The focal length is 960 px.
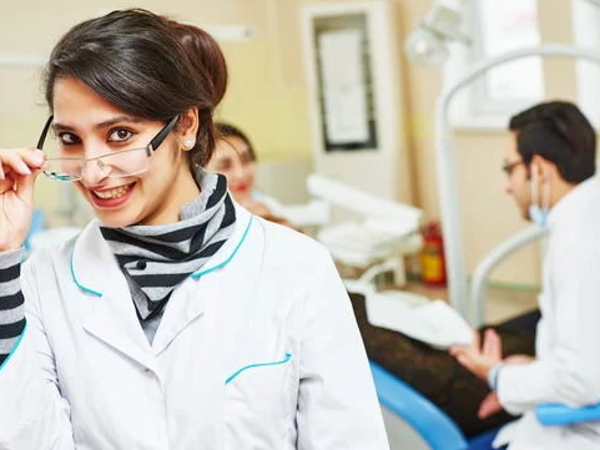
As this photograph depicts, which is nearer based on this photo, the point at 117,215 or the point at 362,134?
the point at 117,215

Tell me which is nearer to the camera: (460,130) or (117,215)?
(117,215)

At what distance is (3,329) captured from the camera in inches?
44.3

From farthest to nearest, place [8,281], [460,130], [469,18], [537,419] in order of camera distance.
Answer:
[460,130]
[469,18]
[537,419]
[8,281]

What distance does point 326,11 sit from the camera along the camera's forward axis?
249 inches

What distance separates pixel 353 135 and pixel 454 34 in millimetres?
3546

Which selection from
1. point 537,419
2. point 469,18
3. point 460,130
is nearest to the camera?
point 537,419

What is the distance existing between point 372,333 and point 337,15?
4123mm

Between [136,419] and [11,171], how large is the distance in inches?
13.9

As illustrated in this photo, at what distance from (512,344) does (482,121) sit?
2979mm

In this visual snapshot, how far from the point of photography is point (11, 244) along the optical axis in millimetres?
1147

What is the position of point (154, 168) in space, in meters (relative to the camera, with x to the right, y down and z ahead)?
(-0.19, -0.07, 1.23)

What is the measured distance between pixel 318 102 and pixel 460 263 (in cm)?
345

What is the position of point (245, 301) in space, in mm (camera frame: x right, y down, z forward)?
(-72, 100, 1262)

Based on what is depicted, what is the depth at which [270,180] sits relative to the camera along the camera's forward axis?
662 cm

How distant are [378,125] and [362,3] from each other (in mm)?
790

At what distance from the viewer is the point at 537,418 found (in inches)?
86.6

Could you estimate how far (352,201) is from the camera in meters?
4.37

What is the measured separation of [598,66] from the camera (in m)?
5.09

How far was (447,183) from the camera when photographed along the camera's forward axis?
3.08 metres

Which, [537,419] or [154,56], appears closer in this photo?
[154,56]

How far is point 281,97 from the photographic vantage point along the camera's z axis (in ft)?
23.6

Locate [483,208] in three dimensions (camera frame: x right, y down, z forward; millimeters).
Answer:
(1121, -99, 5885)
